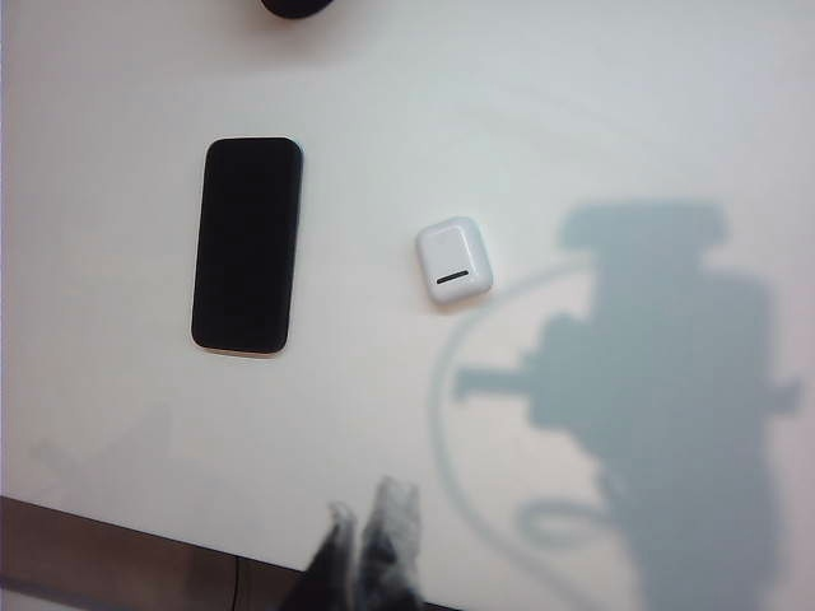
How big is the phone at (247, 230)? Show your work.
Physical size ~ 16.3 cm
Endpoints: (237, 350), (256, 138)
Size in pixels = sqrt((256 - 237)**2 + (350 - 138)**2) = 213 px
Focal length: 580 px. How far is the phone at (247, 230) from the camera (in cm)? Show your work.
Distance = focal length * physical size / size in pixels = 580 * 16.3 / 213 = 44.4 cm
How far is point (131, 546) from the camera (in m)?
0.476
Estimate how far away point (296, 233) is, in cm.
43.8
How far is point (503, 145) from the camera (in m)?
0.394
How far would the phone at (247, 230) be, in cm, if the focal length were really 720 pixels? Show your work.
Distance = focal length * physical size / size in pixels = 720 * 16.3 / 213 = 55.1 cm
